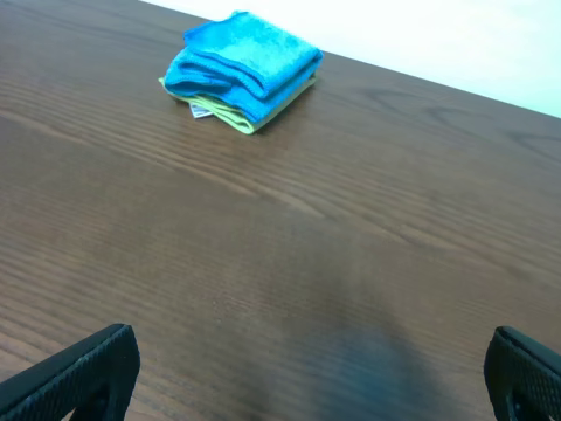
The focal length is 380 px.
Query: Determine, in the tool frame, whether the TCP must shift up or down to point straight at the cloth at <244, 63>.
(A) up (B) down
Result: (A) up
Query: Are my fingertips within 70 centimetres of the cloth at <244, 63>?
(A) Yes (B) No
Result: (A) Yes
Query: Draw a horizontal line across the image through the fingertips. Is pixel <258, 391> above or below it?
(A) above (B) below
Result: (B) below
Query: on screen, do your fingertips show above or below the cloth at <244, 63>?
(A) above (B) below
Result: (B) below
